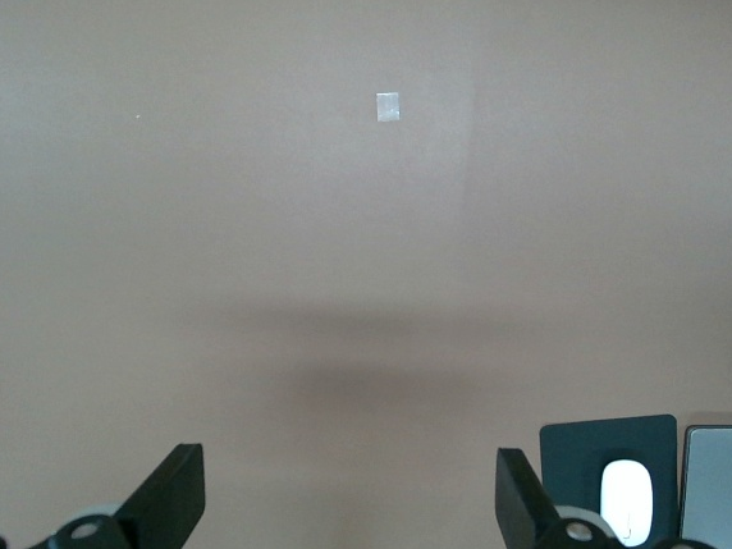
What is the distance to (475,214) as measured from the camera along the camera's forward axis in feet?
1.810

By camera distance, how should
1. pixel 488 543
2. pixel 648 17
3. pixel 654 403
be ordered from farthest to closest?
pixel 488 543
pixel 654 403
pixel 648 17

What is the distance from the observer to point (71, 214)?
580 mm

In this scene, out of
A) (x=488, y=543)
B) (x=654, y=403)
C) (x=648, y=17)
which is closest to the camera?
(x=648, y=17)

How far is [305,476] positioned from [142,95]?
1.584ft

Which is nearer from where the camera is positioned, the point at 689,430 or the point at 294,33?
the point at 294,33

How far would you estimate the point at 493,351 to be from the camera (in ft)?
1.882

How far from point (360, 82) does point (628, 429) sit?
50.7 cm

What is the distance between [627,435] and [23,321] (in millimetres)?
733

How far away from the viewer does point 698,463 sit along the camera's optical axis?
0.572 m

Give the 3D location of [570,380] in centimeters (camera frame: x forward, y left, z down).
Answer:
(57.3, -24.0, 12.5)

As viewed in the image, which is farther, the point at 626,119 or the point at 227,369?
the point at 227,369

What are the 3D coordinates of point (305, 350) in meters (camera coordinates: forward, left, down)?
(0.587, 0.071, 0.089)

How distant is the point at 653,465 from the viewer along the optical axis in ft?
1.903

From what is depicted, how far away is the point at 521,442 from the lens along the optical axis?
58.7cm

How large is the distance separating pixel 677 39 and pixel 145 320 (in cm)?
67.1

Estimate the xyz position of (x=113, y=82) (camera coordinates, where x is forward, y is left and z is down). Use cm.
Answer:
(55.5, 28.0, -21.3)

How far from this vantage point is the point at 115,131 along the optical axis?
1.846ft

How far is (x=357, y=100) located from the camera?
54.1cm

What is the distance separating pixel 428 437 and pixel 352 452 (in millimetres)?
93

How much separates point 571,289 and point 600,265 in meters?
0.042

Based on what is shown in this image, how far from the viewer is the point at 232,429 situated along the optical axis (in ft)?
1.991

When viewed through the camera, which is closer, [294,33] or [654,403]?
[294,33]
